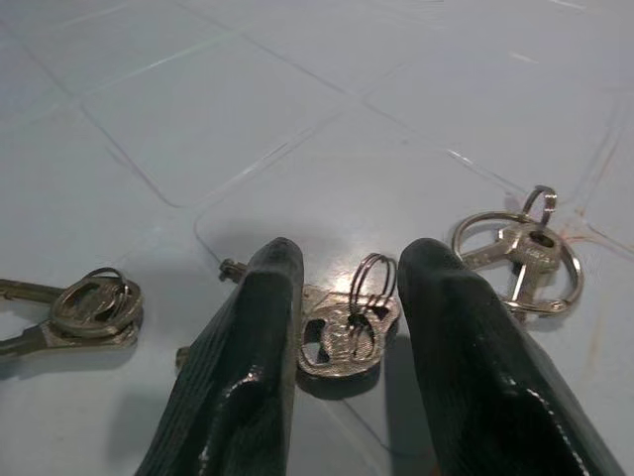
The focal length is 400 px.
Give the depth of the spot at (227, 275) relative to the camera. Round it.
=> about 13 centimetres
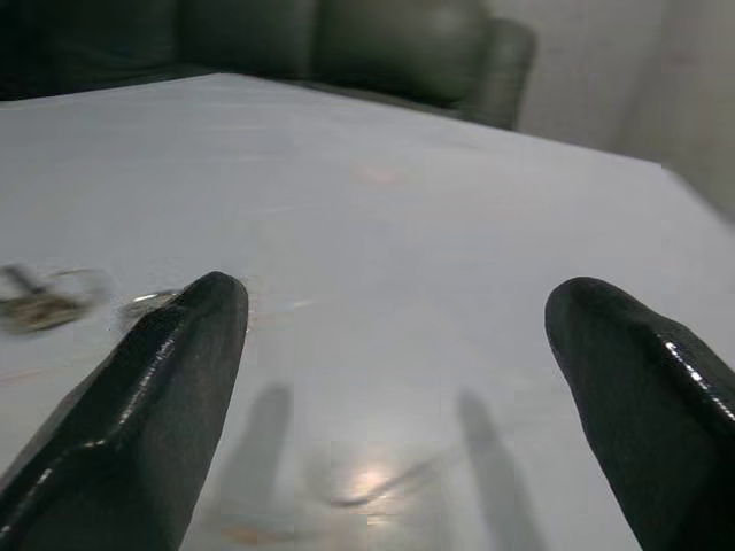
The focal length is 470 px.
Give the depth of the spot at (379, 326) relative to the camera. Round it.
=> about 25 centimetres
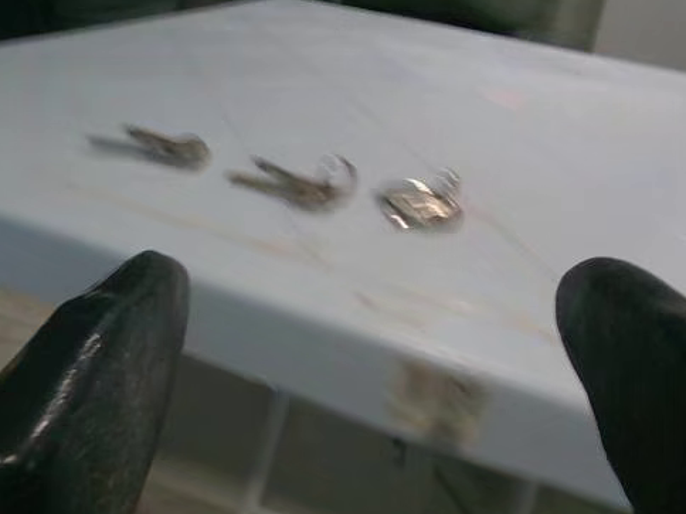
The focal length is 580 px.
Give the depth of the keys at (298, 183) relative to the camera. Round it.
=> about 29 centimetres
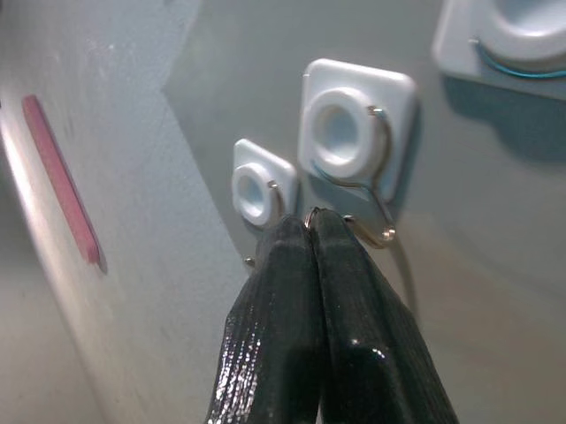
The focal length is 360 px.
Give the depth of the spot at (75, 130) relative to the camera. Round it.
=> about 42 centimetres
